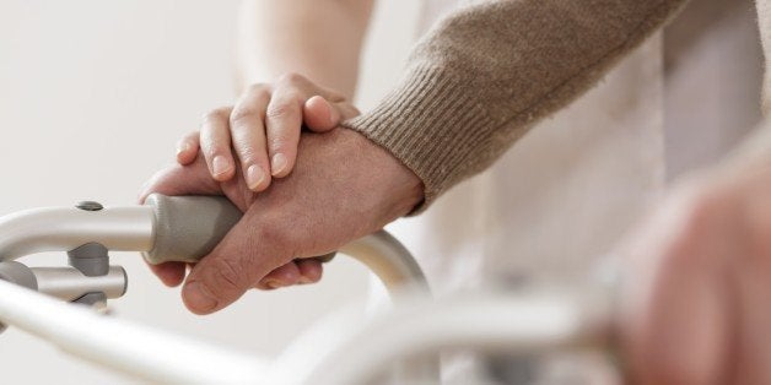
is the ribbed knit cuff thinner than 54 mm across No.
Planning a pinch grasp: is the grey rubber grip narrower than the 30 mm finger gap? No.
